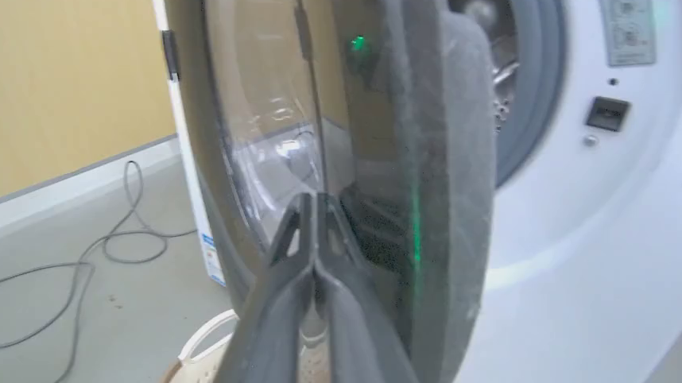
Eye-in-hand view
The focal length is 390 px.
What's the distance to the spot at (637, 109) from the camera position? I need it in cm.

I'd say 27.3cm.

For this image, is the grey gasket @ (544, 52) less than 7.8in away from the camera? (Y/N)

N

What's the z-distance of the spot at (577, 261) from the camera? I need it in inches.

Around 13.0in.

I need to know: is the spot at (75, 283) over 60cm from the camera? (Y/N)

Y

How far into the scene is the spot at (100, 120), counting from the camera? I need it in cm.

Estimated at 100.7cm.

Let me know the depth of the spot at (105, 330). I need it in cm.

67.7cm, roughly.

